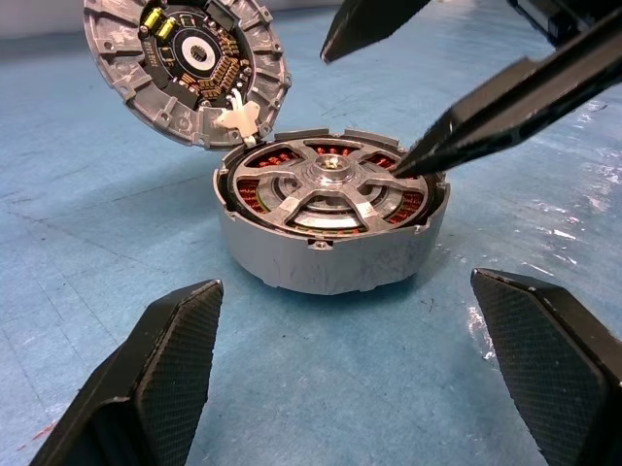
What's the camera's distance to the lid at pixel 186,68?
About 16.5 cm.
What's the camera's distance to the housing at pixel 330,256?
About 12.2 cm.
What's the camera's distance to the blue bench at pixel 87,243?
About 16.6 cm.
